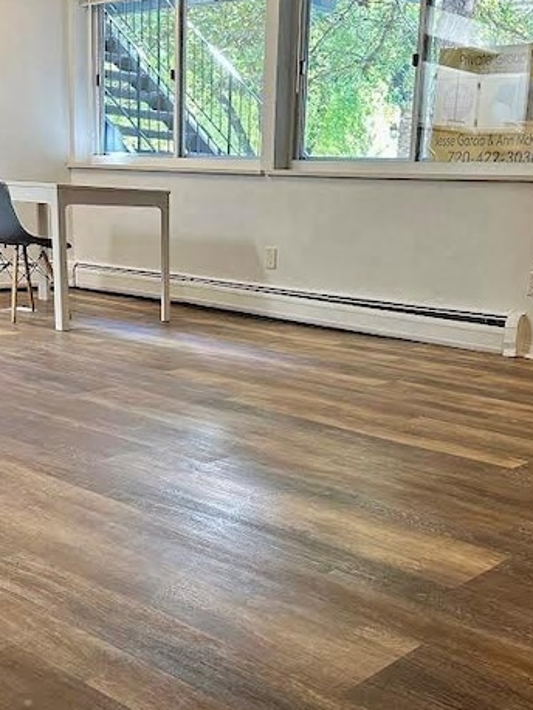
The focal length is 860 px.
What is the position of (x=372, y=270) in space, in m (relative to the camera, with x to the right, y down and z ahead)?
(0.60, -0.47, 4.90)

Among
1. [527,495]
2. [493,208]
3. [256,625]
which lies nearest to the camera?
[256,625]

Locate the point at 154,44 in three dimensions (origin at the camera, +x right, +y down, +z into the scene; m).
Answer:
(-0.76, -2.10, 6.16)

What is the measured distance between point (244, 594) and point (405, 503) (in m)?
0.68

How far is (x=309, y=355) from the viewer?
419cm

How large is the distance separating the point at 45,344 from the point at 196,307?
181 cm

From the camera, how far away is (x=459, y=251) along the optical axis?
4.52 m

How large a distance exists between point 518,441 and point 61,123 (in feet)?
15.9

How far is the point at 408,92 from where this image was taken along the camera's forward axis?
15.6 feet

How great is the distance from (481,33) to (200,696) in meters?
4.01

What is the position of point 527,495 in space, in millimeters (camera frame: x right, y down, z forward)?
(691, 370, 2221)

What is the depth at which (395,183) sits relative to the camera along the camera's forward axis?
4.75 meters

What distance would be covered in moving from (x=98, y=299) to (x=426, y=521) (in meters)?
4.31

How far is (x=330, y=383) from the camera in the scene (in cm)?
356

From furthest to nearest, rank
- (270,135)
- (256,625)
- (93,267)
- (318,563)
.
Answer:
(93,267) > (270,135) > (318,563) > (256,625)

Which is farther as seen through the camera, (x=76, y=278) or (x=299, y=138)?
(x=76, y=278)

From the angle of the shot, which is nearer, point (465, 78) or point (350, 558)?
point (350, 558)

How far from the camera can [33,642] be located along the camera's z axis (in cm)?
139

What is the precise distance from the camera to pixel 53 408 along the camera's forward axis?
9.67ft

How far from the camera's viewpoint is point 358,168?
196 inches

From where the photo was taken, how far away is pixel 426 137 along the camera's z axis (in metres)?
4.69

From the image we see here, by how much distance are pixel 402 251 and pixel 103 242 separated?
2564 millimetres
